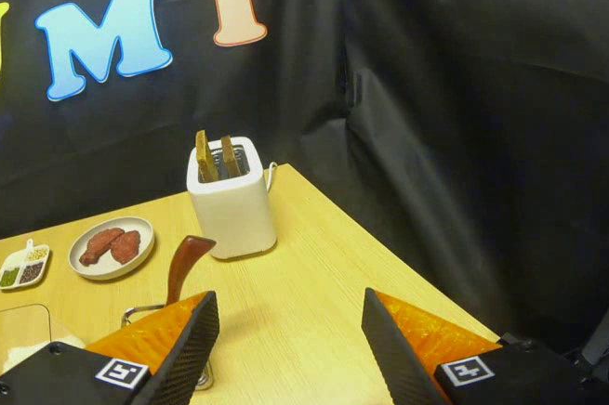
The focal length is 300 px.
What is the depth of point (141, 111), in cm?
70.6
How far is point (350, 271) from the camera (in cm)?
41.6
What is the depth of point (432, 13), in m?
0.58
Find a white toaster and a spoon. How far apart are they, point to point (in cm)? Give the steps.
White toaster: pixel (230, 200), depth ≈ 42.8 cm
Spoon: pixel (182, 265), depth ≈ 27.6 cm
Gap in the image plane ≈ 6.5 cm
Depth gap = 42.8 − 27.6 = 15.2 cm
Straight-line distance = √(gap in the image plane² + depth gap²) = √(6.5² + 15.2²) = 16.5 cm
